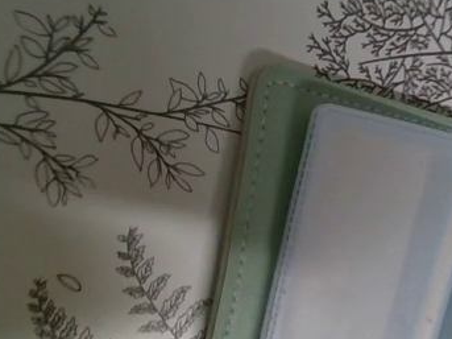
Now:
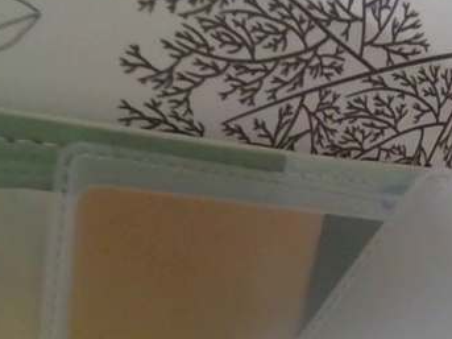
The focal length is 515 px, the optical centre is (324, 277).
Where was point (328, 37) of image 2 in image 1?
[424, 24]
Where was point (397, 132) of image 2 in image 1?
[449, 96]
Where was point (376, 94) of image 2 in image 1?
[442, 67]
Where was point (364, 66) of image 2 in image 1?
[439, 47]
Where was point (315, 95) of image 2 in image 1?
[410, 59]
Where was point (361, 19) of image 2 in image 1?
[442, 17]
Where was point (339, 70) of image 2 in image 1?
[426, 46]
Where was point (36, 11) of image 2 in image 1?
out of view
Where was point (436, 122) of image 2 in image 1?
out of view
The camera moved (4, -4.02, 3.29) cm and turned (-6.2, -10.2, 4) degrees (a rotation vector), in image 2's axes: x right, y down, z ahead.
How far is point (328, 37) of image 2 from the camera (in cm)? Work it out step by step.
Same point in image 1: (424, 24)
Lens distortion: small
Corrected for the turn = (424, 24) rotated by (6.2, 10.2, -4) degrees = (511, -76)
Parallax in x = 511 - 328 = 183 px
Pixels from centre = 511 - 324 = 187 px
Depth = (focal length * move right - pixels from centre * move ahead) / parallax = (515 * 4 - 187 * 3.29) / 183 = (2060 - 615.23) / 183 = 1444.77 / 183 = 7.9 cm
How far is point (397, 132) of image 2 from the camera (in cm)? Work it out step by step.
Same point in image 1: (449, 96)
Lens distortion: small
Corrected for the turn = (449, 96) rotated by (6.2, 10.2, -4) degrees = (544, 4)
Parallax in x = 544 - 397 = 147 px
Pixels from centre = 544 - 324 = 220 px
Depth = (focal length * move right - pixels from centre * move ahead) / parallax = (515 * 4 - 220 * 3.29) / 147 = (2060 - 723.8) / 147 = 1336.2 / 147 = 9.1 cm
